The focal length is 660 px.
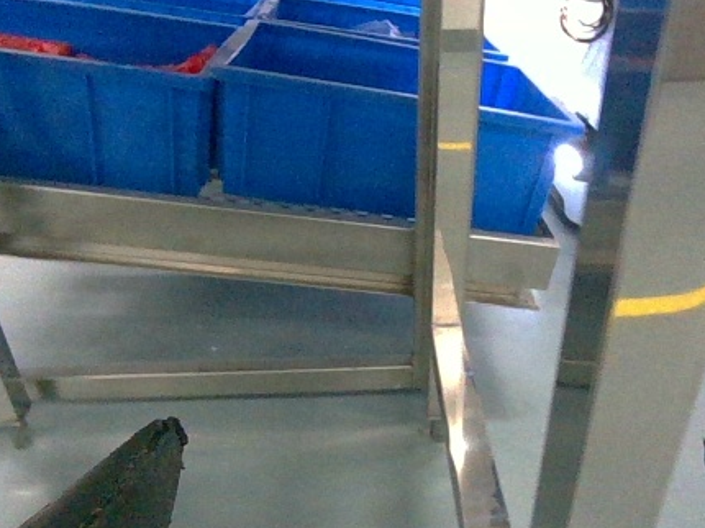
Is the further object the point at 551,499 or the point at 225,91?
the point at 225,91

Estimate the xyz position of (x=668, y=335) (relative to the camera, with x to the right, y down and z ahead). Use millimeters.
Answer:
(99, 22, 200)

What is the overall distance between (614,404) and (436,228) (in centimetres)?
52.4

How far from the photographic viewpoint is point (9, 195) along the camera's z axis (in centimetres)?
83.8

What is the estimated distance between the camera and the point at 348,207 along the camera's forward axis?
2.982ft

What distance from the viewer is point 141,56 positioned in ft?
3.63

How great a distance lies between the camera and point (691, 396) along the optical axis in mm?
212

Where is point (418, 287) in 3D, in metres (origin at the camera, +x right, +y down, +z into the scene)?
(0.083, 0.030, 0.821)

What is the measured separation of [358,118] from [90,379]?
0.52 m

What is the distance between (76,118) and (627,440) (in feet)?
2.61

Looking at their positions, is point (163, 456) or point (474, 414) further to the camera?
point (474, 414)

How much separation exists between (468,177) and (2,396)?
0.64 m

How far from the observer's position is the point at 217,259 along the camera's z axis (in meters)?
0.89

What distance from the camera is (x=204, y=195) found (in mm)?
889

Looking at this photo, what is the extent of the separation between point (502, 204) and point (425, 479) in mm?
384

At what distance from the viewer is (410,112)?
83.5 centimetres

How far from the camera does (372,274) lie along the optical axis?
0.90m

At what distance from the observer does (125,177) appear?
34.63 inches

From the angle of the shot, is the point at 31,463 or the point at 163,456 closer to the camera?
the point at 163,456

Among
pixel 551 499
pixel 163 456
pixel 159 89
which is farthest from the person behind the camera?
pixel 159 89

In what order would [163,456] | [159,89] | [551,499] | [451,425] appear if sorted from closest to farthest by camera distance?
1. [163,456]
2. [551,499]
3. [451,425]
4. [159,89]

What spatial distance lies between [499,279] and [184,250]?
0.42 meters

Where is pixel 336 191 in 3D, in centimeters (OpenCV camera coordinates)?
(-2.1, -9.9, 89.6)
